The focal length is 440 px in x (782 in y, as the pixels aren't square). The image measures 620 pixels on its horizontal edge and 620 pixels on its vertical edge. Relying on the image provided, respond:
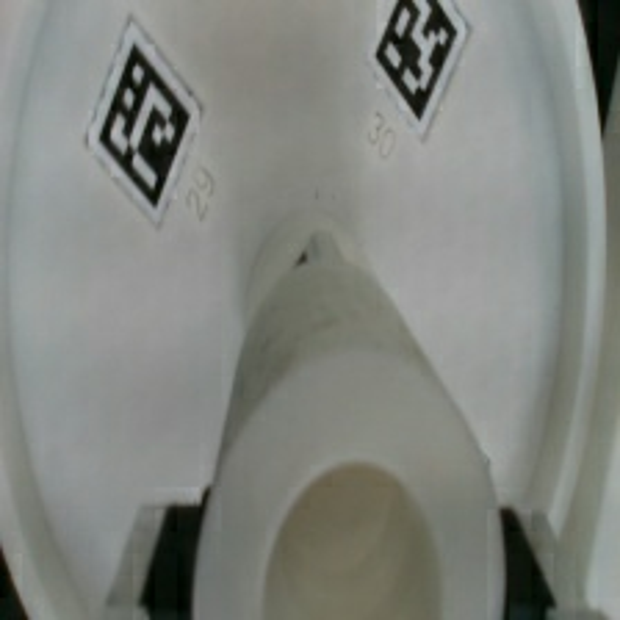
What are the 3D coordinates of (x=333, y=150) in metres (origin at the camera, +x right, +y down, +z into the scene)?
(0.006, -0.029, 0.146)

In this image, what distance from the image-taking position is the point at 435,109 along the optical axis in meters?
0.149

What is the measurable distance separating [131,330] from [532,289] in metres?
0.142

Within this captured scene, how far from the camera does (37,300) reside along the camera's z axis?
13.8 cm

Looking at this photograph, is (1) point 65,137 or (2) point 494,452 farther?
(2) point 494,452

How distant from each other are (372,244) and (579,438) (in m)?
0.087

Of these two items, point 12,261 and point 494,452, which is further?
point 494,452

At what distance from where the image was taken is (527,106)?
0.500ft

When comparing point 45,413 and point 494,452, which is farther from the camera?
point 494,452

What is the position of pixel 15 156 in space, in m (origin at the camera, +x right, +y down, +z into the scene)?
(-0.089, -0.025, 0.131)

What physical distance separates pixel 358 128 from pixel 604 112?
0.091 metres

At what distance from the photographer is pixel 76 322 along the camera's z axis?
141mm

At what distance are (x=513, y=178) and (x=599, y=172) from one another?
2.7cm

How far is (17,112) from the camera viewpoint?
12.8 centimetres

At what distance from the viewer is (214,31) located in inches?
5.35

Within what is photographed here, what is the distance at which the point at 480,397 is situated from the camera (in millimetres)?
165

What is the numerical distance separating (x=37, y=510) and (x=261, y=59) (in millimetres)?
109

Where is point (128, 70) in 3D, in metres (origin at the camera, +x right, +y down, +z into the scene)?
(-0.057, -0.040, 0.134)

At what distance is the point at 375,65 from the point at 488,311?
0.215ft

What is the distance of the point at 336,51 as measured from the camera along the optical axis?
14.2 centimetres

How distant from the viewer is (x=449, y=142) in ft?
0.496
